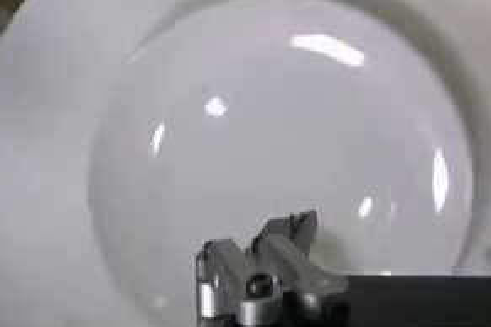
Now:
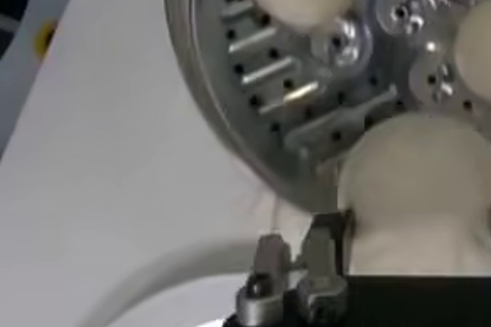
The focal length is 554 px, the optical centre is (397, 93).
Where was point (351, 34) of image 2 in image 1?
out of view
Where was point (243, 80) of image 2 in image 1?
out of view
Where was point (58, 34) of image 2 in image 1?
out of view
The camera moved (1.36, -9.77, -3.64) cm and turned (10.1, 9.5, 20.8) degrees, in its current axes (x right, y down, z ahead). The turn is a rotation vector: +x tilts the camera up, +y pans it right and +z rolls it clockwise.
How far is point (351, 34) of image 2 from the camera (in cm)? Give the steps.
Match in image 1: out of view, so can't triangulate
Depth by eye ≈ 38.4 cm
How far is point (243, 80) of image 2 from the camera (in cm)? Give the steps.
Match in image 1: out of view, so can't triangulate
Depth by eye ≈ 36.3 cm
